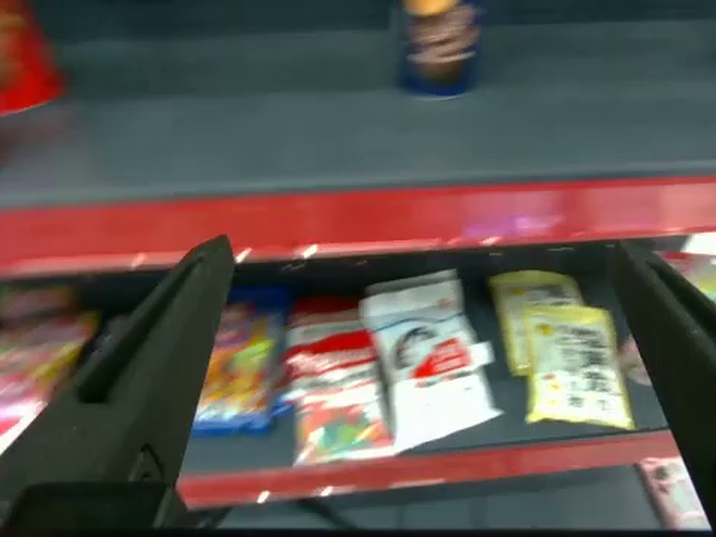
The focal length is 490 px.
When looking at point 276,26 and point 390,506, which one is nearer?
point 276,26

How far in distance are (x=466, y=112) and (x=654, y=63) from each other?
21.6 centimetres

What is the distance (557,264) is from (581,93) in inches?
17.22

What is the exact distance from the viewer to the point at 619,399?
2.072ft

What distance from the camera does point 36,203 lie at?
1.049 feet

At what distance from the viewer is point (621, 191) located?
316 mm

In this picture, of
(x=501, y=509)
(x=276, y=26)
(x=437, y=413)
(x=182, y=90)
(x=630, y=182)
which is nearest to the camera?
(x=630, y=182)

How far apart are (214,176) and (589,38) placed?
421 mm

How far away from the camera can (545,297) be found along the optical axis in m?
0.753

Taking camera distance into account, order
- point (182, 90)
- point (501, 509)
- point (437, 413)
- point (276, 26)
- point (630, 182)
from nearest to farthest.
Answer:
point (630, 182), point (182, 90), point (276, 26), point (437, 413), point (501, 509)

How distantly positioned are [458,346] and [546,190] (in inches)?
15.26

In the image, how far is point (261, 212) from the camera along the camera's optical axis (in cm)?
32.1

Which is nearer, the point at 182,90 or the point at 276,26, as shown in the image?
the point at 182,90

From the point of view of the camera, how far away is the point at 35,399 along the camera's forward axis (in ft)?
2.136

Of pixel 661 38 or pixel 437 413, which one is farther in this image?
pixel 437 413

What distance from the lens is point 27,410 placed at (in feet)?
2.116

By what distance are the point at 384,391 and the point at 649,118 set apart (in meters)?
0.447

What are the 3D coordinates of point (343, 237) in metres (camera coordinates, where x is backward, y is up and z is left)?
(-0.326, 0.020, 0.008)

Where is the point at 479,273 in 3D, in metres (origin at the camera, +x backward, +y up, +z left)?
(-0.799, -0.009, -0.203)

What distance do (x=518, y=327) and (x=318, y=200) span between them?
1.633 ft

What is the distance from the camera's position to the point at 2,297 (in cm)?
78.3

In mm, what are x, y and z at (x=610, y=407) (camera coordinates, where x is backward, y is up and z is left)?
(-624, -185, -336)

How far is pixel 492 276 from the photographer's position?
0.799 m
